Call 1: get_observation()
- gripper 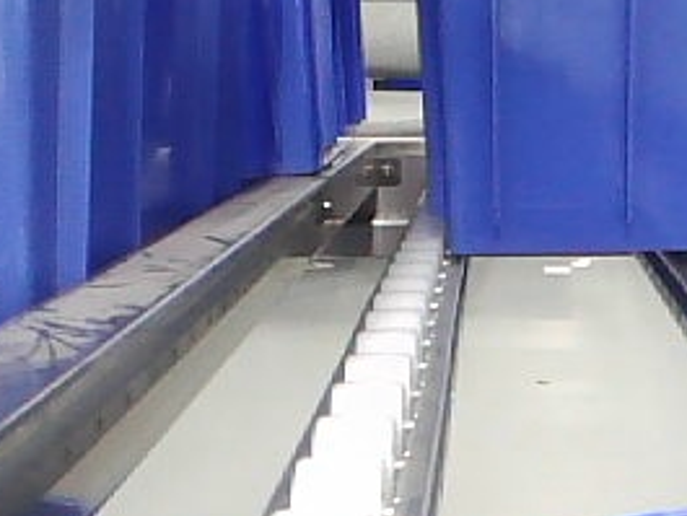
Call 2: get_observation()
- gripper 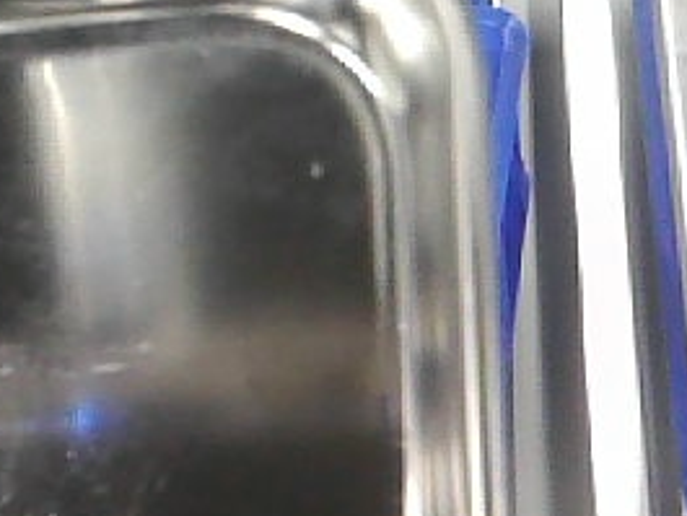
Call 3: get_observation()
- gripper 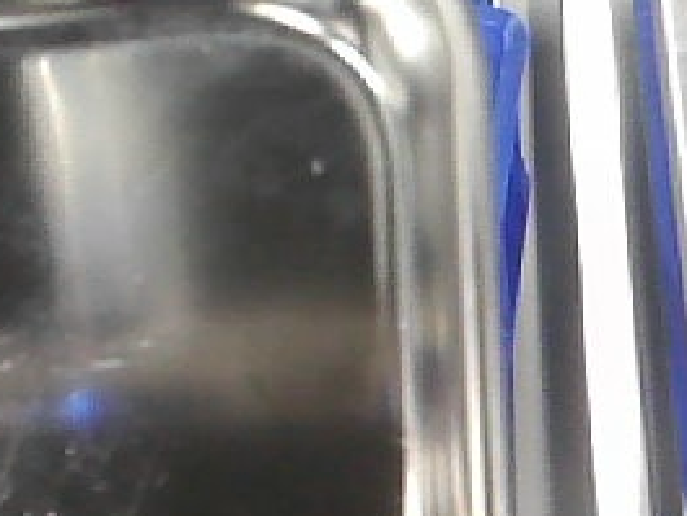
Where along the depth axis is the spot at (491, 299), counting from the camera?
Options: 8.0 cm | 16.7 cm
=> 16.7 cm
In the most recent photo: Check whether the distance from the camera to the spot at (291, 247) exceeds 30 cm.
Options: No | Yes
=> No
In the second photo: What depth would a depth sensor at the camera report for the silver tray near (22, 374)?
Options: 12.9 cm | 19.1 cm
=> 19.1 cm
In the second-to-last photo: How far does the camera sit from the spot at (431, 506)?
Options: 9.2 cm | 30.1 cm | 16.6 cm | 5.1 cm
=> 16.6 cm
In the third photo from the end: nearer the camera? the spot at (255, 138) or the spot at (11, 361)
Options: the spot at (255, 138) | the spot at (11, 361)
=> the spot at (11, 361)
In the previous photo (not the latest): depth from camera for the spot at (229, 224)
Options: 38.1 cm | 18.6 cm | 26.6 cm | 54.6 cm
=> 18.6 cm
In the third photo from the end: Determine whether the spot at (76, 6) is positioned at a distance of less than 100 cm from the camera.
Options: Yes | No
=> Yes
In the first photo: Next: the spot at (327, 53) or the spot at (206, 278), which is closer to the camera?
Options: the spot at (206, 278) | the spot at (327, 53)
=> the spot at (206, 278)
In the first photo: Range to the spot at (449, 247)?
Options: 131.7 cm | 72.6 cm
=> 72.6 cm
